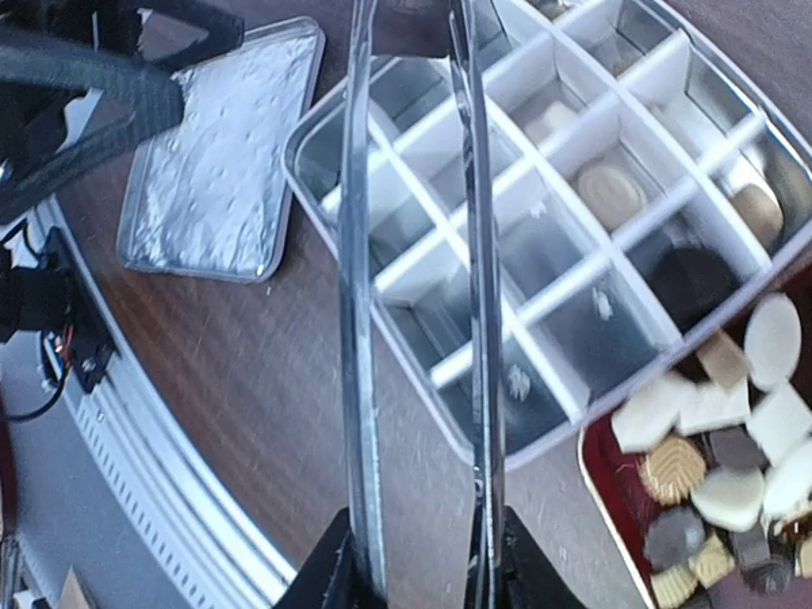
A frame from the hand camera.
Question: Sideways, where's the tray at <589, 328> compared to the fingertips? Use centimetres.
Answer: The left/right gap between the gripper fingers and the tray at <589, 328> measures 7.6 cm to the right.

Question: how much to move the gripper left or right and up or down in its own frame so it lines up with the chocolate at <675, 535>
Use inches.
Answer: The sideways and vertical offset from the gripper's axis to the chocolate at <675, 535> is 4.4 in to the right and 3.1 in down.

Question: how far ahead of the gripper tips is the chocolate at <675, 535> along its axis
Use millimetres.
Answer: Counting only the direction the gripper points, the chocolate at <675, 535> is ahead of the jaw tips by 38 mm.

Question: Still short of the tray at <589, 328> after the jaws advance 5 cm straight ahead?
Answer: yes

